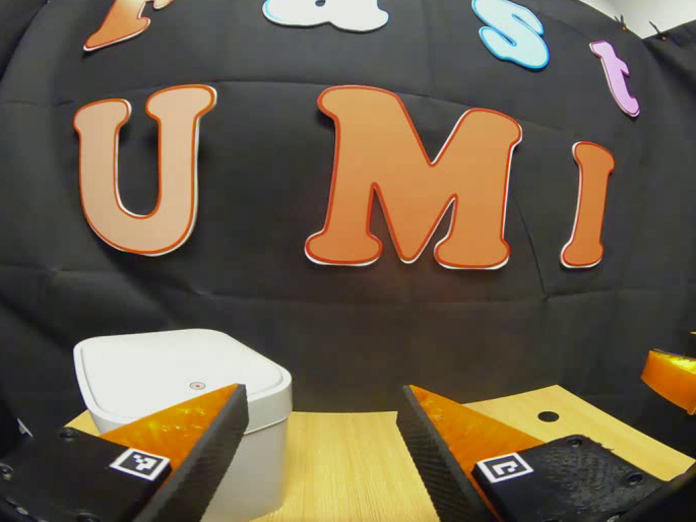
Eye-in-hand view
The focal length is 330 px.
Q: I need the actual distance from the white desktop bin at (257,468) to the wooden table at (342,473), not the on-screen one. (in mm) Leave out the unit.
A: 261
Q: the camera and the wooden table at (342,473) less than 300 millimeters apart? Reply YES or NO.
A: NO
Q: Of the two, the white desktop bin at (257,468) and pixel (425,101), which one is farther back?
A: pixel (425,101)
Q: depth from camera for pixel (525,250)
(in mm) Leave out the unit.
A: 625
Q: how about pixel (140,234), is it farther than 360 millimeters from the camera
Reply YES or NO.
A: YES
Q: Depth to pixel (126,79), please. (in mm) Leave out the unit.
A: 449
